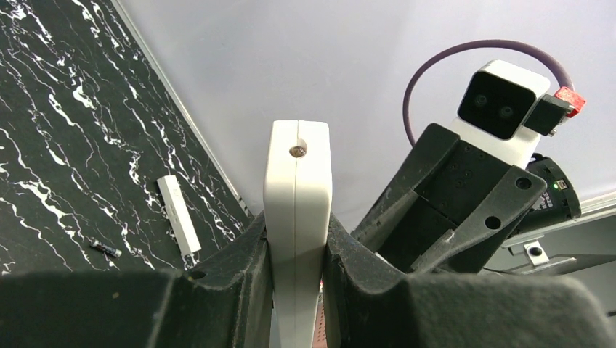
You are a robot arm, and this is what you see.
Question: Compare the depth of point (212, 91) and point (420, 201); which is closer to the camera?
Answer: point (420, 201)

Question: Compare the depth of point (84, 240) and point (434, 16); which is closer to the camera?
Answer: point (84, 240)

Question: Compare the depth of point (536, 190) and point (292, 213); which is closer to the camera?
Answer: point (292, 213)

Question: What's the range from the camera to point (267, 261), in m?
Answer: 0.108 meters

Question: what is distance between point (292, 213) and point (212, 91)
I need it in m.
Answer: 0.775 meters

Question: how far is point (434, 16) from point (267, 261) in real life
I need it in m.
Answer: 0.707 meters

